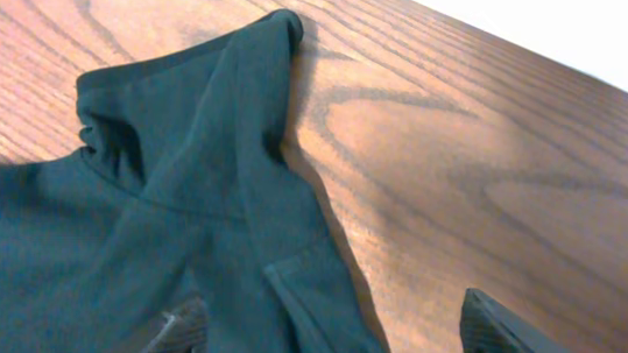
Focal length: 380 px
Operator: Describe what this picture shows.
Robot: A dark green piece of fabric, probably a garment, lies creased on a wood-grain surface, with the dark tips of a gripper at the bottom edge.
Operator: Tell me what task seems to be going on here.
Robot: The gripper seems to be handling or folding a piece of clothing on a table.
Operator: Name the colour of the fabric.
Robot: The fabric is dark green with a bluish tint.
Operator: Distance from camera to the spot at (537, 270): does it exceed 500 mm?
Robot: no
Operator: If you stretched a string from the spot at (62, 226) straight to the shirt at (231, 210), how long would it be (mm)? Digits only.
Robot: 101
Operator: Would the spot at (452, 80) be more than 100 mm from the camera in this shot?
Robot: yes
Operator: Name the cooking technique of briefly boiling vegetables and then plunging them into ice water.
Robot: Blanching
